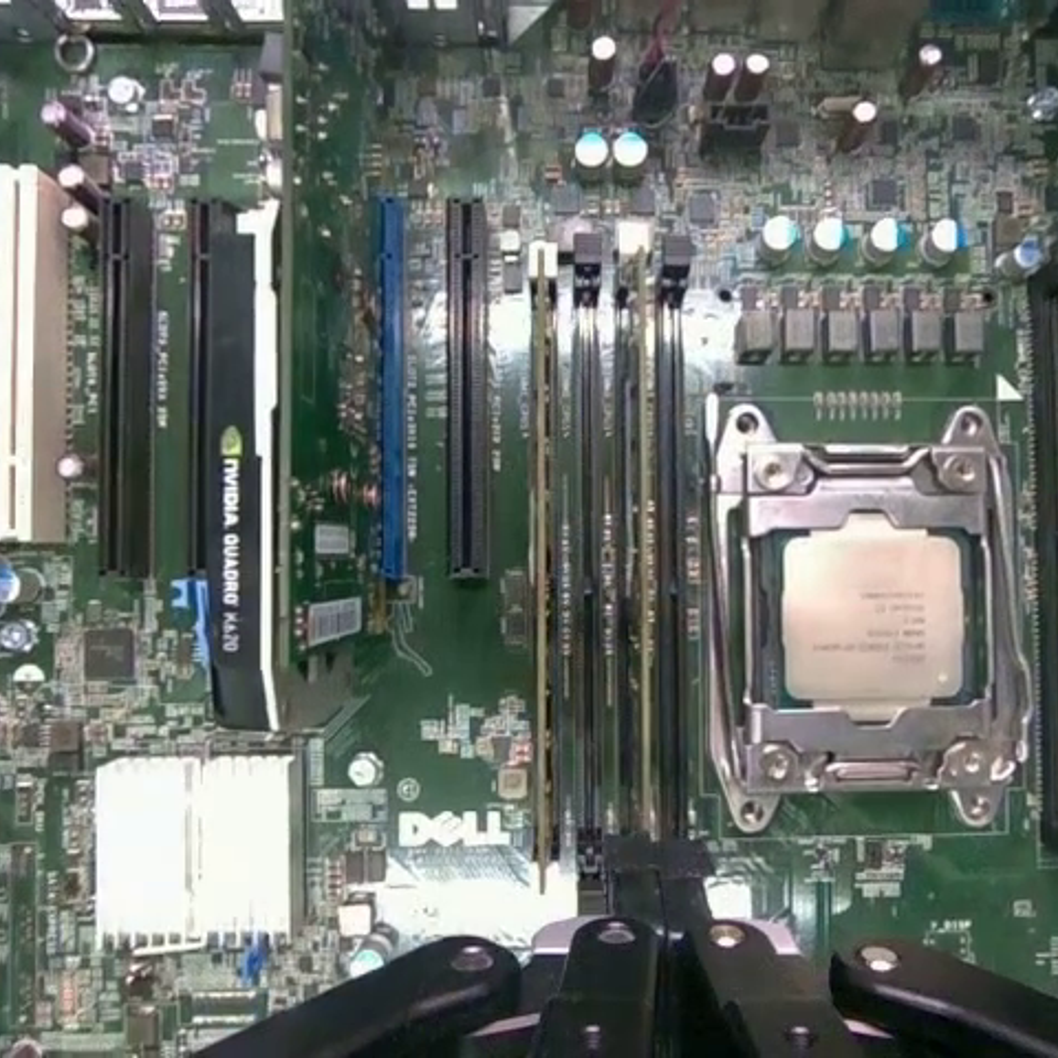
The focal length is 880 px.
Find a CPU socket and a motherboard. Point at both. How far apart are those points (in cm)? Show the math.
CPU socket: at (867, 605), depth: about 20.7 cm
Motherboard: at (450, 750), depth: about 21.0 cm
Offset in the image plane: about 10.5 cm
Depth offset = 21.0 - 20.7 = 0.3 cm
Straight-line distance = sqrt(offset in the image plane^2 + depth offset^2) = sqrt(10.5^2 + 0.3^2) = 10.5 cm
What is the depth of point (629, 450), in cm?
21.2
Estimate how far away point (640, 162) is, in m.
0.207
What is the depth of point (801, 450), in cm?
21.0
